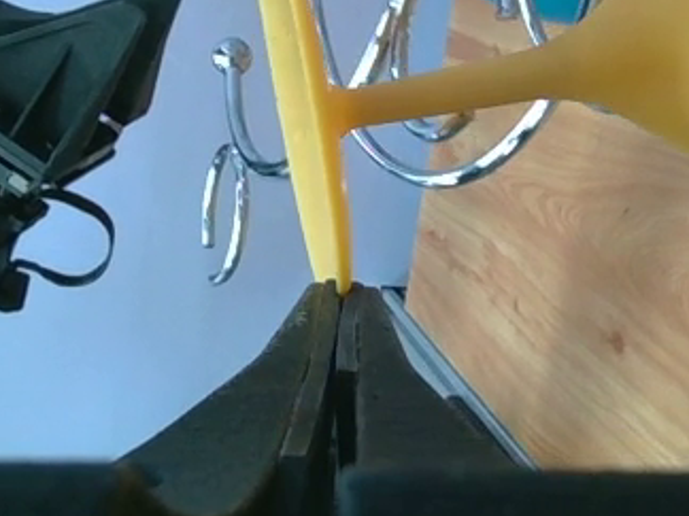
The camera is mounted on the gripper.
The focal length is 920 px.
the spot at (611, 24) camera distance (mm): 143
viewer distance to the spot at (211, 30) (mm): 811
the spot at (54, 300) z-depth (mm): 857
the spot at (643, 277) depth (mm): 509
depth separation the spot at (115, 105) to the spot at (609, 285) (mm): 106
distance between the spot at (643, 277) and the spot at (609, 285) (mm): 34
